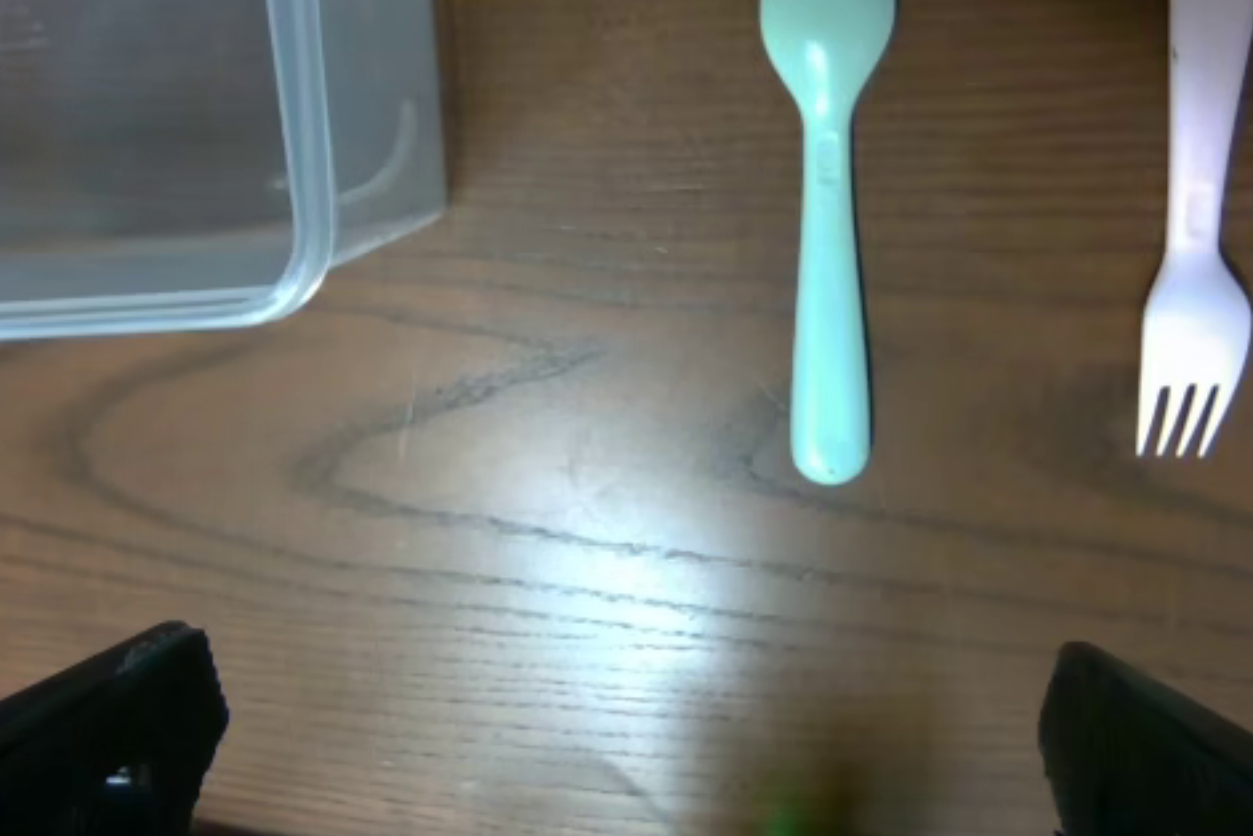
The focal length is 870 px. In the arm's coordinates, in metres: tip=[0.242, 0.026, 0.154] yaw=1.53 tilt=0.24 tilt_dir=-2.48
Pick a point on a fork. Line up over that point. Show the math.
Fork: pixel (1195, 336)
Going straight down, the gripper lands at: (708, 369)
Offset right in the image ≈ 0.126 m
Offset up in the image ≈ 0.016 m
Image right, in the arm's axes = (cos(yaw), sin(yaw)) = (cos(1.53), sin(1.53)) = (0.041, 0.999)
Image up, in the arm's axes = (-sin(yaw), cos(yaw)) = (-0.999, 0.041)
Move = offset right * image right + offset up * image up = 0.126 * (0.041, 0.999) + 0.016 * (-0.999, 0.041) = (-0.011, 0.127) m
Target = tip + move = (0.242, 0.026) + (-0.011, 0.127) = (0.231, 0.153) m
Length of the move = sqrt((-0.011)^2 + 0.127^2) = 0.127 m
Lined up to begin with (within 0.02 m)? 0.127 >= 0.02, so no
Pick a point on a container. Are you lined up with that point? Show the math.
Container: pixel (107, 99)
Going straight down, the gripper lands at: (708, 369)
Offset right in the image ≈ -0.187 m
Offset up in the image ≈ 0.078 m
Image right, in the arm's axes = (cos(yaw), sin(yaw)) = (cos(1.53), sin(1.53)) = (0.041, 0.999)
Image up, in the arm's axes = (-sin(yaw), cos(yaw)) = (-0.999, 0.041)
Move = offset right * image right + offset up * image up = -0.187 * (0.041, 0.999) + 0.078 * (-0.999, 0.041) = (-0.086, -0.184) m
Target = tip + move = (0.242, 0.026) + (-0.086, -0.184) = (0.156, -0.158) m
Length of the move = sqrt((-0.086)^2 + (-0.184)^2) = 0.203 m
Lined up (within 0.02 m)? 0.203 >= 0.02, so no
